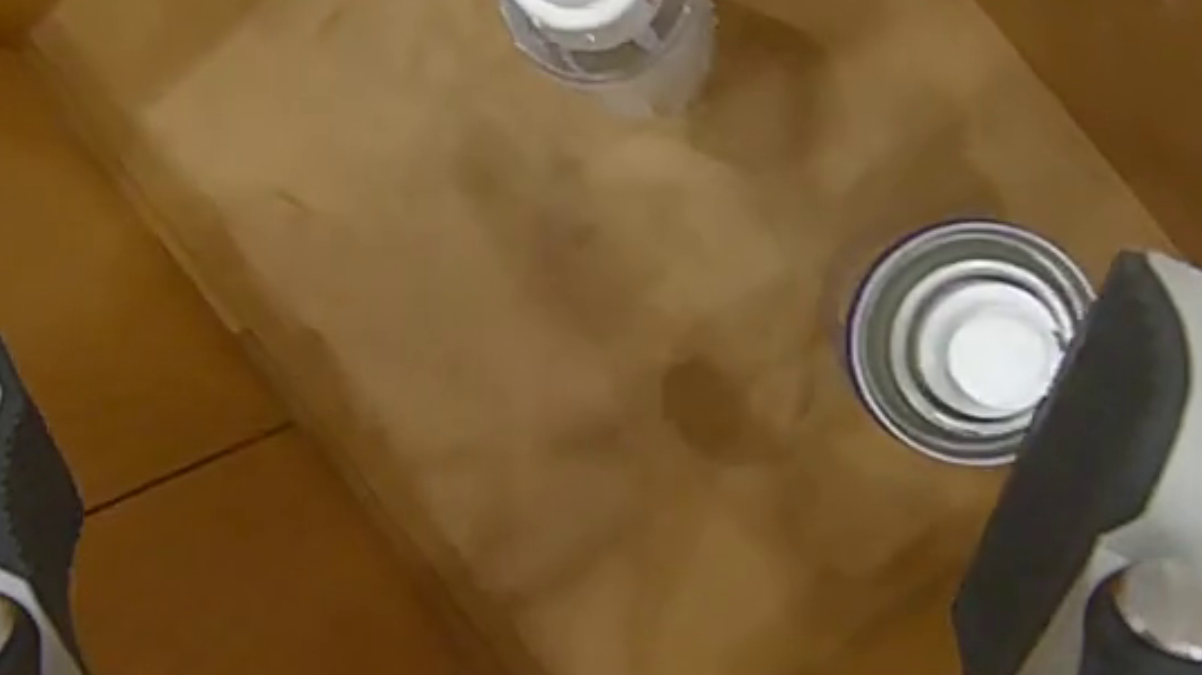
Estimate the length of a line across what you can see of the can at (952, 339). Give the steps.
True span ~ 6.2 cm
Edges: (902, 440), (1010, 224)
Apparent span = sqrt((1010 - 902)**2 + (440 - 224)**2) = 241 px
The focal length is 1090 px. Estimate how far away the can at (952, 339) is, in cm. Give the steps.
Depth = focal length * true span / apparent span = 1090 * 6.2 / 241 = 28.0 cm
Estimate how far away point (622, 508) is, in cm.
29.8
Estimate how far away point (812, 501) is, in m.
0.288
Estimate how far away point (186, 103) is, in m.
0.317
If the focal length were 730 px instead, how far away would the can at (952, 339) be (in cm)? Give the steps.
Depth = focal length * true span / apparent span = 730 * 6.2 / 241 = 18.8 cm
